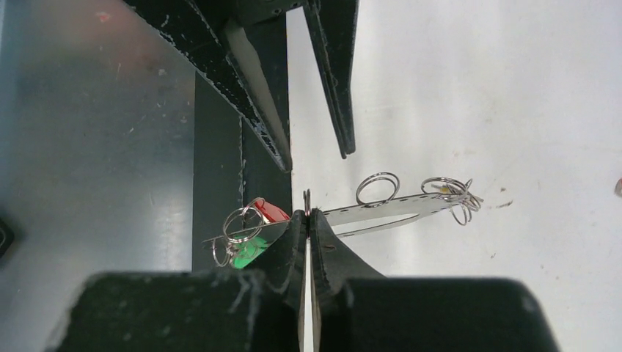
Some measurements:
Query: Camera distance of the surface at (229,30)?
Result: 4.9 inches
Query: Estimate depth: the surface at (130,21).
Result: 18.0 inches
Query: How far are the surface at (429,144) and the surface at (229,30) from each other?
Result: 11.2 inches
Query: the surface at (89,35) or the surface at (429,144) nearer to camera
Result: The surface at (429,144)
